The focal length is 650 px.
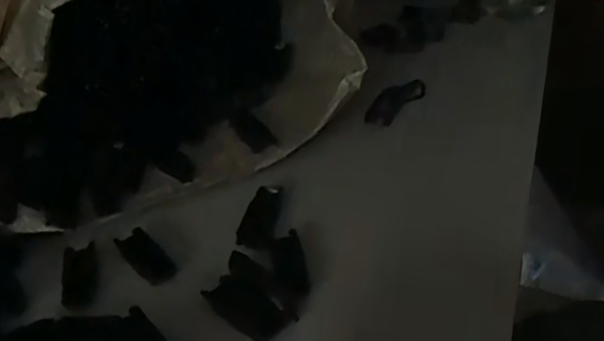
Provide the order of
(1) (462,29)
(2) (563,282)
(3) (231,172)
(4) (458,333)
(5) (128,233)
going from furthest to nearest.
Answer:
(2) (563,282), (1) (462,29), (3) (231,172), (5) (128,233), (4) (458,333)

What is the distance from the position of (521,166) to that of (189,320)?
41.7 cm

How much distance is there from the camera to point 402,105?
2.096ft

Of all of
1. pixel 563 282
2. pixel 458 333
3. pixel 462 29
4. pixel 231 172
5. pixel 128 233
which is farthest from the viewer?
pixel 563 282

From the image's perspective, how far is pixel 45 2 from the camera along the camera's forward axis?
0.496 meters

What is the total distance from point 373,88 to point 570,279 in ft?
2.265

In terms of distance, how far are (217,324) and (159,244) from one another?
3.49 inches

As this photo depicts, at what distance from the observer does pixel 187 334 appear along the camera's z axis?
1.376 ft

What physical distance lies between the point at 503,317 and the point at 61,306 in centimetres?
28.7

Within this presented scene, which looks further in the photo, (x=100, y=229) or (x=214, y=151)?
(x=214, y=151)

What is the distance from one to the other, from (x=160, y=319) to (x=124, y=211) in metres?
0.120

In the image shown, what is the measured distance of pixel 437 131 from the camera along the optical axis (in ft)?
2.180

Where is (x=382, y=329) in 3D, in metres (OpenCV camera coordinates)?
(0.048, 0.094, 0.385)

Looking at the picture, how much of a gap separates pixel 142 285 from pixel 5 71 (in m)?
0.230

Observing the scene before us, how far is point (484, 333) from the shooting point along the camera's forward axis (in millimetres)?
369

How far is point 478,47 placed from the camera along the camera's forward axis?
773 mm

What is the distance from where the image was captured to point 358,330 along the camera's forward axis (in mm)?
388

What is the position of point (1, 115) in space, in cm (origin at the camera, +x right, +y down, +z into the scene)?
(-25.7, -4.7, 55.4)

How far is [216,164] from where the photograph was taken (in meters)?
0.557

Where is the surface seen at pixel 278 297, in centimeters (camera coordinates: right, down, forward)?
(-1.5, 8.1, 41.3)

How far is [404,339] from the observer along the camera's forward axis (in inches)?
15.11

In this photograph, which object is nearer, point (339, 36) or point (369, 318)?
point (369, 318)

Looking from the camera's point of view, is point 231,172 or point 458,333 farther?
point 231,172
